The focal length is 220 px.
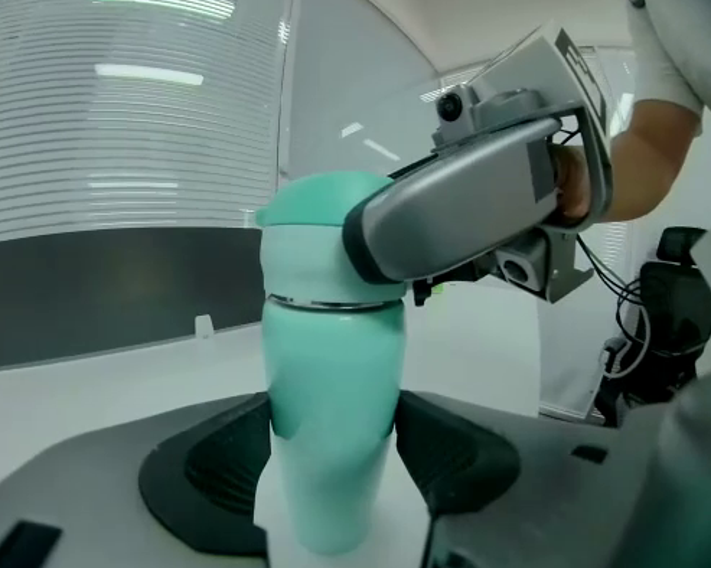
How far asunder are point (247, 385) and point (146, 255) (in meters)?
0.329

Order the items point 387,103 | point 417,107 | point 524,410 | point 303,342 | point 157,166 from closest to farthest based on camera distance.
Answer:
point 303,342
point 524,410
point 157,166
point 387,103
point 417,107

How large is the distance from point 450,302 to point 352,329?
90.6cm

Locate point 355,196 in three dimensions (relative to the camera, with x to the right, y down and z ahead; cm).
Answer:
(0.0, -2.9, 6.9)

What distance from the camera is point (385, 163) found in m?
0.895

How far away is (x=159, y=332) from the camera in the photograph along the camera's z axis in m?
0.351

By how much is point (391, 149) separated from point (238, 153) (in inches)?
27.68

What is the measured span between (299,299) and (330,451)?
6.1 centimetres

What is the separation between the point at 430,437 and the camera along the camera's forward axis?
0.065 meters

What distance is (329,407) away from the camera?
2.66 inches

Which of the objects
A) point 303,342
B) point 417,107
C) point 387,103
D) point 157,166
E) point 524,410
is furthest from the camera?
point 417,107

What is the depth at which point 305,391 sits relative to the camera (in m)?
0.068

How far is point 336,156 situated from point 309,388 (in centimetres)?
78.9

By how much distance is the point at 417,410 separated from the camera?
73mm

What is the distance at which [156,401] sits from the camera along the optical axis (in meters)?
0.207

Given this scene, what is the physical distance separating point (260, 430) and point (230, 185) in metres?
0.568

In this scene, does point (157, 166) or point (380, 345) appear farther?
point (157, 166)

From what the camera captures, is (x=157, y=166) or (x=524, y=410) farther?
(x=157, y=166)

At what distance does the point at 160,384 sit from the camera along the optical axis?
0.242 meters

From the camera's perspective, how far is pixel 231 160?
17.95 inches

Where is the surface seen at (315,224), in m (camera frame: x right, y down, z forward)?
(-0.015, -0.022, 0.077)

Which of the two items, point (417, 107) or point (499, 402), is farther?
point (417, 107)

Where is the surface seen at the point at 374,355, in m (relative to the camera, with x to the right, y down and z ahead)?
(0.006, 0.023, 0.068)
